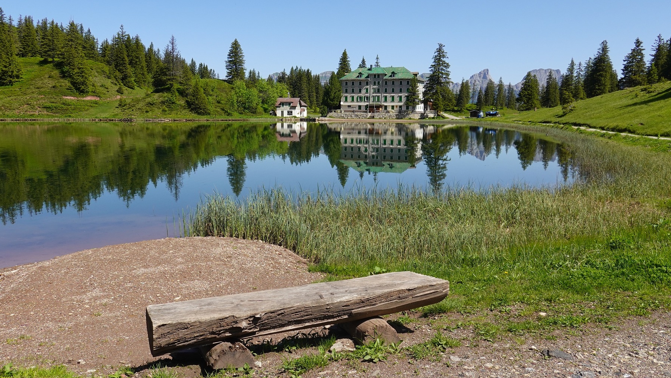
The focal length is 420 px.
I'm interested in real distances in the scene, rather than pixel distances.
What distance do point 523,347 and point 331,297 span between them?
254cm

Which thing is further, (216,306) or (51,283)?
(51,283)

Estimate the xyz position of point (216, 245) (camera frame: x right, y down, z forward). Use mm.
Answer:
(-3022, 1436, 10832)

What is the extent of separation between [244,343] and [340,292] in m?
1.45

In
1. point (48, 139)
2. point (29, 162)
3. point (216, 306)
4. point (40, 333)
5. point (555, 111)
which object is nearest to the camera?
point (216, 306)

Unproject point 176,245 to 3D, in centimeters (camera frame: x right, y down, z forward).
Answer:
(-396, 141, 1058)

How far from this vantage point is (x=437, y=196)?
16.2 m

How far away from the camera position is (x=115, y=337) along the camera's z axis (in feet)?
20.8

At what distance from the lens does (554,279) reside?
7816 millimetres

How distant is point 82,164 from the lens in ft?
92.4

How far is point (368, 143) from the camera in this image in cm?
4684

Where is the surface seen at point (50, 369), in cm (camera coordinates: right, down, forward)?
(-352, 222, 526)

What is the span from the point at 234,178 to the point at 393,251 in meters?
15.8

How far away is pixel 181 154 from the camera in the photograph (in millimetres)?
34951

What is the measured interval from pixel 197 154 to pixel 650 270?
107 ft

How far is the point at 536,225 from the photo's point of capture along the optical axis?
12600mm

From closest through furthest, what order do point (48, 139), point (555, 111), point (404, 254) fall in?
point (404, 254), point (48, 139), point (555, 111)

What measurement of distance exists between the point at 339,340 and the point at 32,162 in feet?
99.6

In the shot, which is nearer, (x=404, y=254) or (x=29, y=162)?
(x=404, y=254)

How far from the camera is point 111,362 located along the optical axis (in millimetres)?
5621

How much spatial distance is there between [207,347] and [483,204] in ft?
38.4

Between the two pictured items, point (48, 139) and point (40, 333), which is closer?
point (40, 333)

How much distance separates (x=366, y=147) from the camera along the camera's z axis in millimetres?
43412
